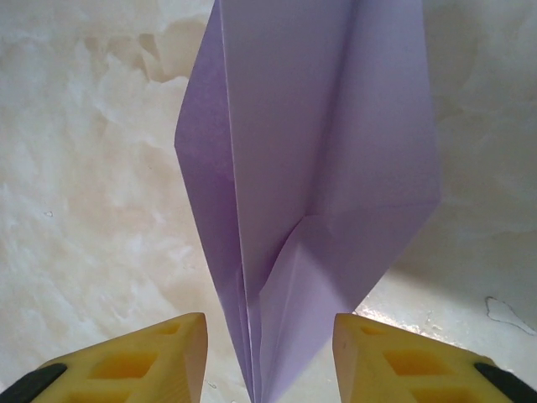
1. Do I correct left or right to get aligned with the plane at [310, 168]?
right
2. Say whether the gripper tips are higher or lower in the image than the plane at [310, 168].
lower
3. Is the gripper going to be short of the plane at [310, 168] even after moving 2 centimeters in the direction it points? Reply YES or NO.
YES
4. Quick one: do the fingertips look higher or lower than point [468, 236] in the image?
lower
